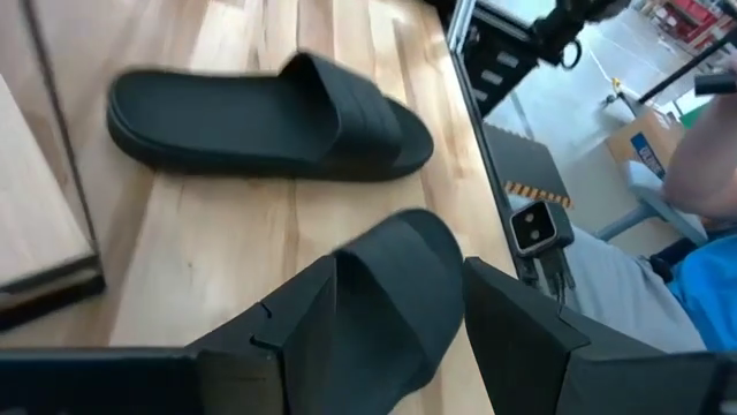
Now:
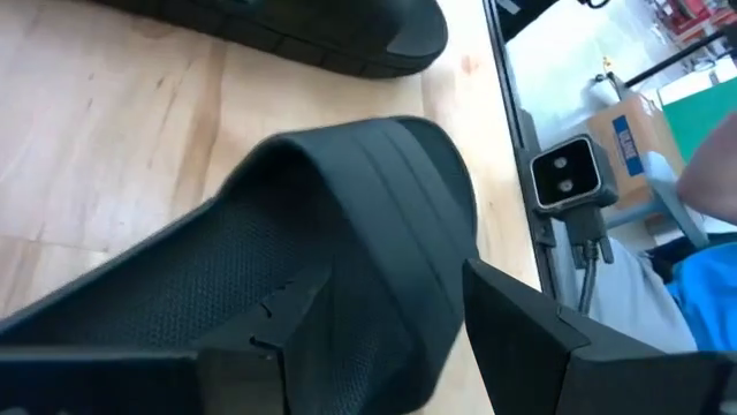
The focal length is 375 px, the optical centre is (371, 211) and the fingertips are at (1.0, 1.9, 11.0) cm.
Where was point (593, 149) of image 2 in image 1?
[550, 207]
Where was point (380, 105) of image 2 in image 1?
[394, 198]
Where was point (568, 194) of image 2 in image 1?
[537, 240]
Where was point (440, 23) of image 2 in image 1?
[427, 138]
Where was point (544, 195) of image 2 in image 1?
[522, 242]
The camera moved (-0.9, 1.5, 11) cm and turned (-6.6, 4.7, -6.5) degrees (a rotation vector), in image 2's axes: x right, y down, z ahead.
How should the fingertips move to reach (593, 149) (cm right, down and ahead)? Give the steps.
Match in image 1: (550, 207)
Lens distortion: small
With the camera's turn undone = (550, 207) rotated by (6.6, -4.7, 6.5) degrees = (516, 183)
Disparity in x = 516 - 593 = -77 px
Pixels from centre = 516 - 371 = 145 px
Depth = (focal length * move right - pixels from centre * move ahead) / disparity = (375 * (-0.9) - 145 * 11) / (-77) = (-337.5 - 1595) / (-77) = -1932.5 / (-77) = 25.1 cm
Right of the camera ~ 15.0 cm
Down from the camera ~ -4.2 cm
Offset = (right, down, depth) - fingertips = (15.0, -4.2, 25.1) - (1.0, 1.9, 11.0) = (14.0, -6.1, 14.1) cm
Between the fingers? no
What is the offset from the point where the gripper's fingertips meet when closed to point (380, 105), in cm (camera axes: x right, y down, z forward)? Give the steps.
Match in image 1: (394, 198)
Lens distortion: small
With the camera's turn undone = (394, 198) rotated by (6.6, -4.7, 6.5) degrees = (367, 155)
Disparity in y = 155 - 105 = 50 px
Pixels from centre = 155 - 211 = -56 px
Depth = (focal length * move down - pixels from centre * move ahead) / disparity = (375 * 1.5 - (-56) * 11) / 50 = (562.5 - (-616)) / 50 = 1178.5 / 50 = 23.6 cm
Right of the camera = (x - centre x) * depth / focal length = (380 - 371) * 23.6 / 375 = 0.6 cm
Down from the camera = (y - centre y) * depth / focal length = (105 - 211) * 23.6 / 375 = -6.7 cm
Offset = (right, down, depth) - fingertips = (0.6, -6.7, 23.6) - (1.0, 1.9, 11.0) = (-0.4, -8.6, 12.6) cm
Between the fingers? no
